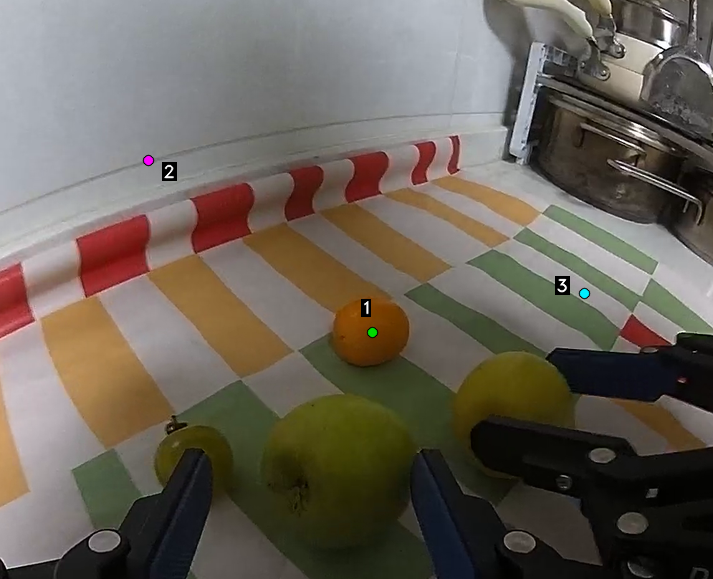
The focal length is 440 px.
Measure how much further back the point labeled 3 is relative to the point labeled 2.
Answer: 0.051 m.
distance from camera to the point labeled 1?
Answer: 0.195 m.
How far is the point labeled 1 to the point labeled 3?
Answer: 0.188 m.
